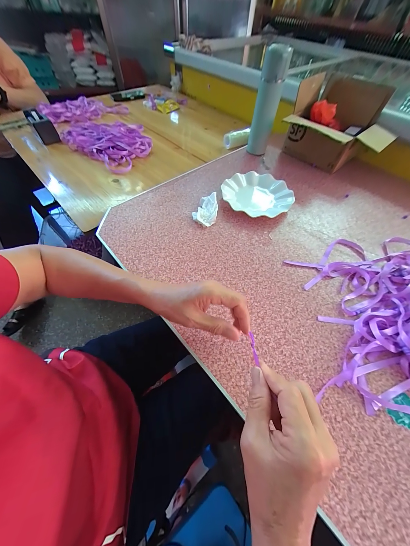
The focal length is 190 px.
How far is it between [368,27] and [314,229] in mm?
1534

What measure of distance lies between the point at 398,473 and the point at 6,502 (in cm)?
42.3

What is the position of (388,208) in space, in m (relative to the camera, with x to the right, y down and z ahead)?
(0.495, -0.174, 0.503)

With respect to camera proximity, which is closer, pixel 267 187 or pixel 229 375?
pixel 229 375

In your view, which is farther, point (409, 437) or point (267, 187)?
point (267, 187)

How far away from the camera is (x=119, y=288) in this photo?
0.900 feet

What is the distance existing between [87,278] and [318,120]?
0.75 metres

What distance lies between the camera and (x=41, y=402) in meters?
0.23

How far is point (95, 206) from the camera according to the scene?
636 mm

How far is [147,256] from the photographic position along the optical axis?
0.40m

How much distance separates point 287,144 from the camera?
0.61m

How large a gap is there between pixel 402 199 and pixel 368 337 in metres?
0.47

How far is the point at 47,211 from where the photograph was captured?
3.863 feet

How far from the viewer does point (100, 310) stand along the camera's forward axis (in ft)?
3.57

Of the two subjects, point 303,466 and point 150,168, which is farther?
point 150,168

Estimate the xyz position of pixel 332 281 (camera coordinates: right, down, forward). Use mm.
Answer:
(262, 17, 383)

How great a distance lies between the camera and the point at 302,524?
0.465 feet

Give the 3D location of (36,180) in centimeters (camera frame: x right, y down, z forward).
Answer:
(-94.6, -51.6, 104.4)

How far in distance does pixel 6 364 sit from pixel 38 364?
0.04m

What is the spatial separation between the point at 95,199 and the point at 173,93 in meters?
0.87

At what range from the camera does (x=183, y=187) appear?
0.54 metres

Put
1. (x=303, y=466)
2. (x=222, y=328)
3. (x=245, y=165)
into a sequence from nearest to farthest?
(x=303, y=466) → (x=222, y=328) → (x=245, y=165)

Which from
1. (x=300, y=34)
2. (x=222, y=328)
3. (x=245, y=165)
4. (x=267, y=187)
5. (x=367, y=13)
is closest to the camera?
(x=222, y=328)
